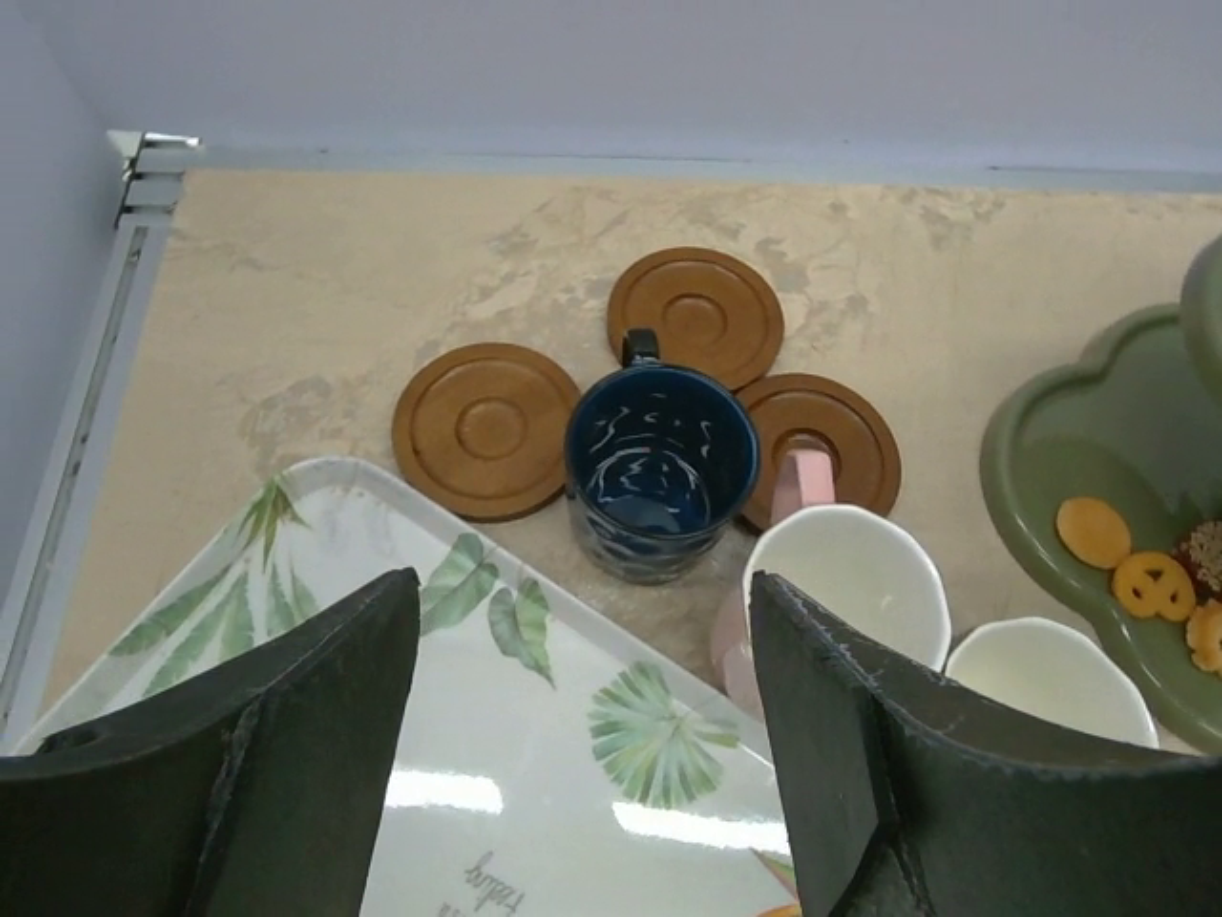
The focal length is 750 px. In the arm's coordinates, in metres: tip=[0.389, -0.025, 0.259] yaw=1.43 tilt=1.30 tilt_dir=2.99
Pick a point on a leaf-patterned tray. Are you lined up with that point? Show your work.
Leaf-patterned tray: pixel (575, 774)
Where the gripper would land if lowered vertically: (578, 732)
Offset right in the picture ≈ -0.001 m
Offset up in the picture ≈ -0.018 m
Picture right, in the arm's axes = (cos(yaw), sin(yaw)) = (cos(1.43), sin(1.43)) = (0.140, 0.990)
Picture up, in the arm's axes = (-sin(yaw), cos(yaw)) = (-0.990, 0.140)
Move = offset right × picture right + offset up × picture up = -0.001 × (0.140, 0.990) + (-0.018) × (-0.990, 0.140) = (0.018, -0.004) m
Target = tip + move = (0.389, -0.025) + (0.018, -0.004) = (0.407, -0.029) m
Length of the move = √(0.018² + (-0.004)²) = 0.018 m
Lined up (within 0.02 m)? 0.018 < 0.02, so yes
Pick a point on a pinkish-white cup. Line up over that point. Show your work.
Pinkish-white cup: pixel (850, 558)
Where the gripper would land if lowered vertically: (578, 732)
Offset right in the picture ≈ 0.112 m
Offset up in the picture ≈ 0.059 m
Picture right, in the arm's axes = (cos(yaw), sin(yaw)) = (cos(1.43), sin(1.43)) = (0.140, 0.990)
Picture up, in the arm's axes = (-sin(yaw), cos(yaw)) = (-0.990, 0.140)
Move = offset right × picture right + offset up × picture up = 0.112 × (0.140, 0.990) + 0.059 × (-0.990, 0.140) = (-0.043, 0.119) m
Target = tip + move = (0.389, -0.025) + (-0.043, 0.119) = (0.346, 0.094) m
Length of the move = √((-0.043)² + 0.119²) = 0.127 m
Lined up to begin with (within 0.02 m)? 0.127 ≥ 0.02, so no
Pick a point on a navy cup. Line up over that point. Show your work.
Navy cup: pixel (659, 444)
Where the gripper would land if lowered vertically: (578, 732)
Offset right in the picture ≈ 0.039 m
Offset up in the picture ≈ 0.138 m
Picture right, in the arm's axes = (cos(yaw), sin(yaw)) = (cos(1.43), sin(1.43)) = (0.140, 0.990)
Picture up, in the arm's axes = (-sin(yaw), cos(yaw)) = (-0.990, 0.140)
Move = offset right × picture right + offset up × picture up = 0.039 × (0.140, 0.990) + 0.138 × (-0.990, 0.140) = (-0.131, 0.058) m
Target = tip + move = (0.389, -0.025) + (-0.131, 0.058) = (0.258, 0.033) m
Length of the move = √((-0.131)² + 0.058²) = 0.143 m
Lined up to begin with (within 0.02 m)? 0.143 ≥ 0.02, so no
